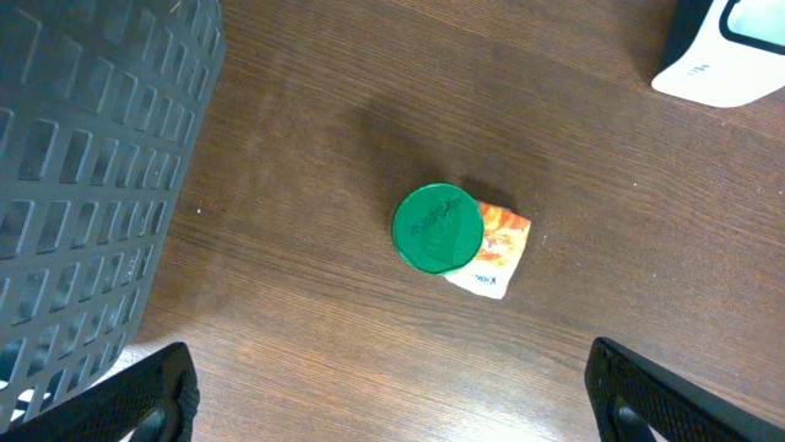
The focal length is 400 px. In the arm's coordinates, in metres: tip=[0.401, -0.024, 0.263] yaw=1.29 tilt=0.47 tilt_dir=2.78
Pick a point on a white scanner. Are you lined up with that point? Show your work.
White scanner: at (724, 60)
Where the gripper would land: (381, 262)
Error right in the picture ≈ 0.273 m
Error up in the picture ≈ 0.168 m
Picture right, in the arm's axes = (cos(yaw), sin(yaw)) = (cos(1.29), sin(1.29)) = (0.277, 0.961)
Picture up, in the arm's axes = (-sin(yaw), cos(yaw)) = (-0.961, 0.277)
Move = error right × picture right + error up × picture up = 0.273 × (0.277, 0.961) + 0.168 × (-0.961, 0.277) = (-0.086, 0.309) m
New position = tip + move = (0.401, -0.024) + (-0.086, 0.309) = (0.315, 0.285) m
Distance to move = √((-0.086)² + 0.309²) = 0.321 m
Lined up (within 0.02 m)? 0.321 ≥ 0.02, so no
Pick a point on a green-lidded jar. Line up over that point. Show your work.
Green-lidded jar: at (437, 221)
Where the gripper would land: (381, 262)
Error right in the picture ≈ 0.038 m
Error up in the picture ≈ 0.037 m
Picture right, in the arm's axes = (cos(yaw), sin(yaw)) = (cos(1.29), sin(1.29)) = (0.277, 0.961)
Picture up, in the arm's axes = (-sin(yaw), cos(yaw)) = (-0.961, 0.277)
Move = error right × picture right + error up × picture up = 0.038 × (0.277, 0.961) + 0.037 × (-0.961, 0.277) = (-0.025, 0.047) m
New position = tip + move = (0.401, -0.024) + (-0.025, 0.047) = (0.376, 0.023) m
Distance to move = √((-0.025)² + 0.047²) = 0.053 m
Lined up already (within 0.02 m)? 0.053 ≥ 0.02, so no
